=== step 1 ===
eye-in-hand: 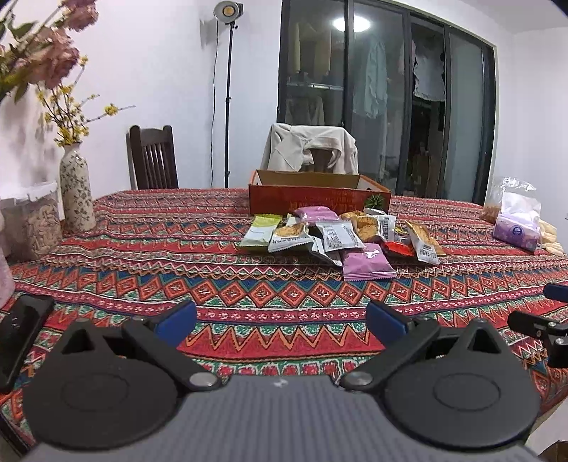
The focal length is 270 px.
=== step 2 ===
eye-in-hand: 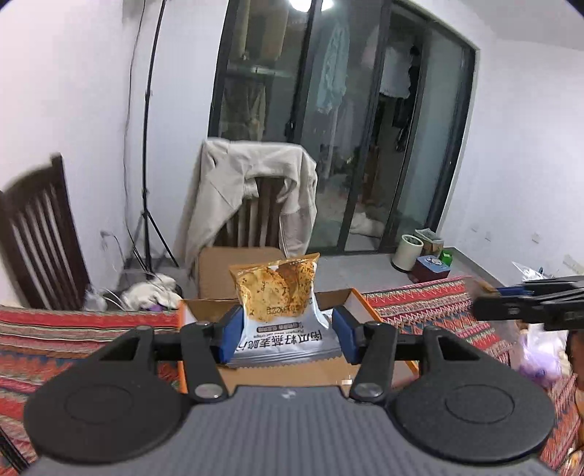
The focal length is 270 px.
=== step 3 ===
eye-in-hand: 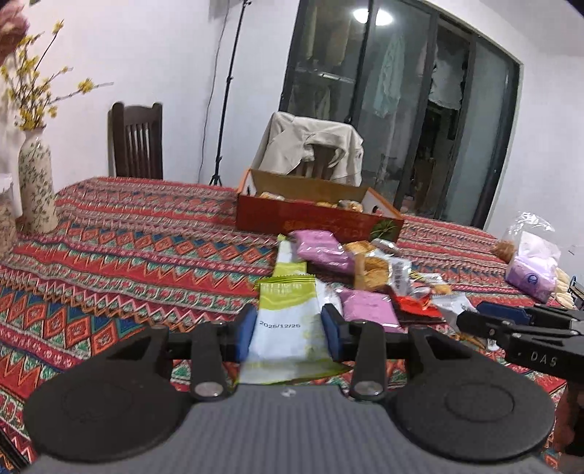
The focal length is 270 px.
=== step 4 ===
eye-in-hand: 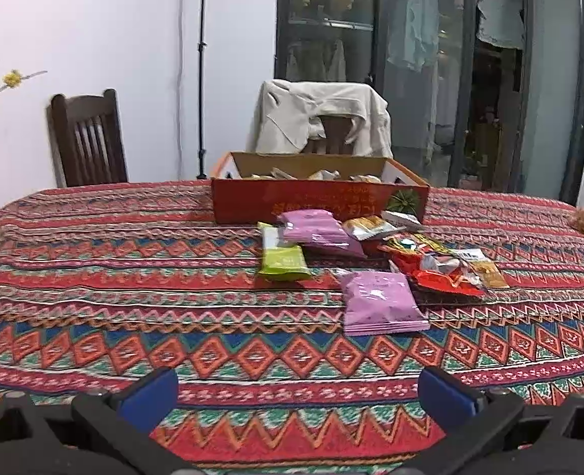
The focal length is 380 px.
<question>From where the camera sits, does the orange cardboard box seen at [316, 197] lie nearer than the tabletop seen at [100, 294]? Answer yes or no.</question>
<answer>No</answer>
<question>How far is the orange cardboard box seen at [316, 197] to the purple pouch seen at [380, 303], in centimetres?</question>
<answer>Estimated: 24.9 cm.</answer>
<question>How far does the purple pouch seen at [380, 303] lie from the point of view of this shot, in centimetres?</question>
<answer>32.9 cm from the camera.</answer>
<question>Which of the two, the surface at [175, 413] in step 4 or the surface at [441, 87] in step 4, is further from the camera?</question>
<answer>the surface at [441, 87] in step 4</answer>
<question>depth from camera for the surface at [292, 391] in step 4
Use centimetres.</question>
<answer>25.3 cm or so.</answer>
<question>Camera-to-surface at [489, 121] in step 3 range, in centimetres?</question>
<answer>It's about 193.6 cm away.</answer>
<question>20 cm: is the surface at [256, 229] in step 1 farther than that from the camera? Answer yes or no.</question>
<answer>Yes</answer>
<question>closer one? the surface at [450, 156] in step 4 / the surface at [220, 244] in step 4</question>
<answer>Pretty sure it's the surface at [220, 244] in step 4.</answer>
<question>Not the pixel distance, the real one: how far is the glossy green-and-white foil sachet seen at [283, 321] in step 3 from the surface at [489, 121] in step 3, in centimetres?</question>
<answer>Roughly 294.4 cm.</answer>
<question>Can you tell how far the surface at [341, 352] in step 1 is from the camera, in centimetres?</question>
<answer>Looks like 22.6 cm.</answer>
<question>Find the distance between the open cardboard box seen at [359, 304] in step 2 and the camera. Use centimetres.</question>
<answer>49.7 cm.</answer>
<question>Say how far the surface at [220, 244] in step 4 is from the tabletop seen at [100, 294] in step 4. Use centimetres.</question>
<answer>My estimate is 17.4 cm.</answer>
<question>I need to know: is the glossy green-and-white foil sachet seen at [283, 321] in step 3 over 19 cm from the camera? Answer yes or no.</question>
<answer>No</answer>
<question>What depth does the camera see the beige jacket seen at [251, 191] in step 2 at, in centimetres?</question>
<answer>108.8 cm.</answer>
